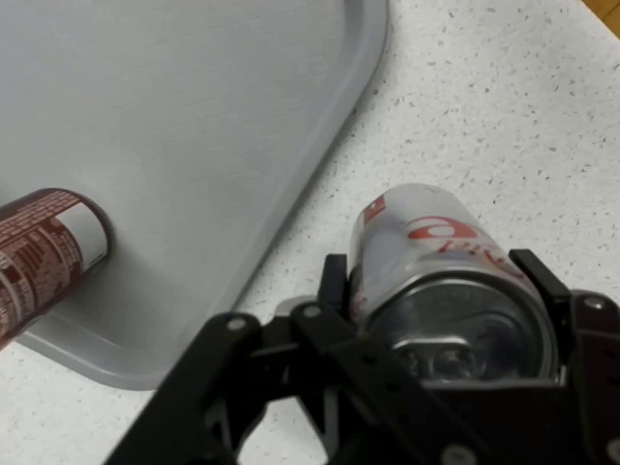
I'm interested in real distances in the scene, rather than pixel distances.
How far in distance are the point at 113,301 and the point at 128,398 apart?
80 millimetres

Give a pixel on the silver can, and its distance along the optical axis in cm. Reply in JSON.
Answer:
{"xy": [424, 225], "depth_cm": 15.4}

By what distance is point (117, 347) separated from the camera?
322 millimetres

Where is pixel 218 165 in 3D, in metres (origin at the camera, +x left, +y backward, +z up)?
(0.051, -0.266, 0.037)

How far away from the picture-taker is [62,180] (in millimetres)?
282

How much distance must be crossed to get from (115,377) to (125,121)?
0.536 feet

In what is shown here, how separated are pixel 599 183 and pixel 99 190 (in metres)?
0.278

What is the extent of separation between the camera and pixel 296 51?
0.238m

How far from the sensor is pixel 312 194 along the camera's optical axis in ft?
0.876

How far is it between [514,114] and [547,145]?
2.5 cm

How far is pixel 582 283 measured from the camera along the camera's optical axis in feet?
0.864

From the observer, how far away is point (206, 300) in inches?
11.78

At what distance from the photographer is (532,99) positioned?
0.231m

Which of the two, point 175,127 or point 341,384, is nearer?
point 341,384

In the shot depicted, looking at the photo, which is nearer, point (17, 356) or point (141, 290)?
point (141, 290)

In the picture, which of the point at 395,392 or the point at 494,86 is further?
the point at 494,86

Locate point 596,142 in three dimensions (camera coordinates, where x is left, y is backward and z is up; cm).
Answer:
(-14.8, -23.4, 4.7)

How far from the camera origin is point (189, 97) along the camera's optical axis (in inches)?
10.01
